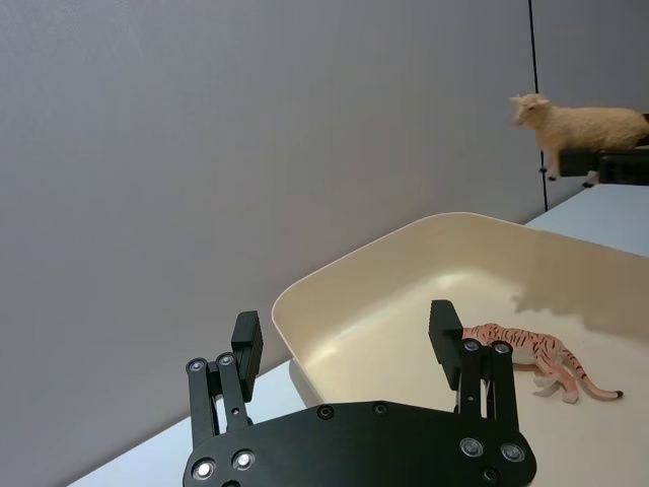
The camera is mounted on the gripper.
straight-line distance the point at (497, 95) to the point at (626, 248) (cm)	23.2
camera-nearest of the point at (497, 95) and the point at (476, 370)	point at (476, 370)
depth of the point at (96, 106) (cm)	28.3
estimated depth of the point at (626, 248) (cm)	45.7
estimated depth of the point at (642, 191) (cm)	57.3
